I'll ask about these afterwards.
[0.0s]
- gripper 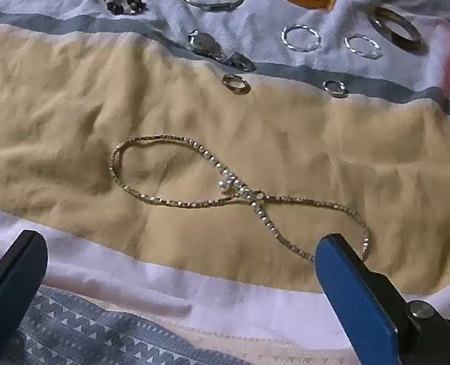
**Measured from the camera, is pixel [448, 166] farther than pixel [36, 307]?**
Yes.

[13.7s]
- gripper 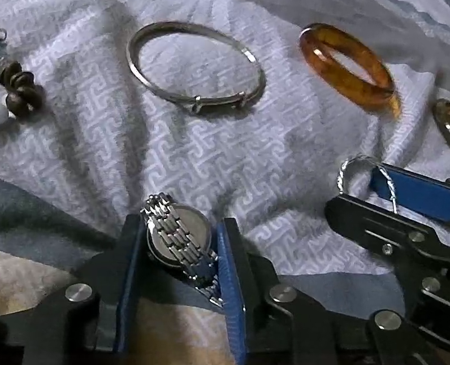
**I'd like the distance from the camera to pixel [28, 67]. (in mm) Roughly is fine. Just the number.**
120

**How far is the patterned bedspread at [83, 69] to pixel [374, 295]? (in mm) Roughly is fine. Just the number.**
151

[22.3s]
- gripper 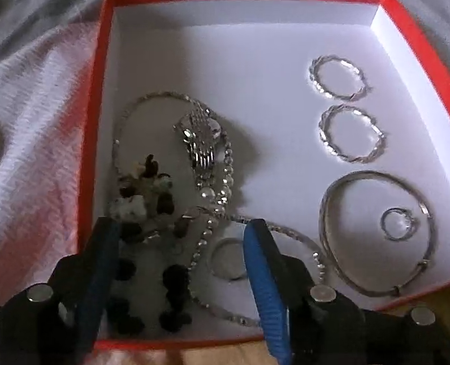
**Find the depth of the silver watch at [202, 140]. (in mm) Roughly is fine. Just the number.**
184

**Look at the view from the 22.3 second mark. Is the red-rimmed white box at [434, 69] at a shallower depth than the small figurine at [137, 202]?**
No.

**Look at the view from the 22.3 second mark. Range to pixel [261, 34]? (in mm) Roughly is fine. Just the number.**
228

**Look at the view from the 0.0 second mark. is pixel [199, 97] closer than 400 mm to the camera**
Yes.

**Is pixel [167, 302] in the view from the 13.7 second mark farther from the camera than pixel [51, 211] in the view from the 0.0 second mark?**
No.

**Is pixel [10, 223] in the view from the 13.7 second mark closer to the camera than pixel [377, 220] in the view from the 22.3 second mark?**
Yes.

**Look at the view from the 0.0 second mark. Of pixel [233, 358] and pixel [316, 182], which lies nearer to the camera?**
pixel [233, 358]

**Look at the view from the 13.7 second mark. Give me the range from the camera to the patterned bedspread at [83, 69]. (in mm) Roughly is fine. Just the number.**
130

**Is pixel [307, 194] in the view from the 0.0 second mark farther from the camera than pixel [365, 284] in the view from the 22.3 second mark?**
Yes.

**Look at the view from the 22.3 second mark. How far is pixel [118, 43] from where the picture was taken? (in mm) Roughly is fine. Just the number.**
208

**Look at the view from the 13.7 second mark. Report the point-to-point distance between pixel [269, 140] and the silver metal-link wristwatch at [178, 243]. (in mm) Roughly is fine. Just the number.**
67

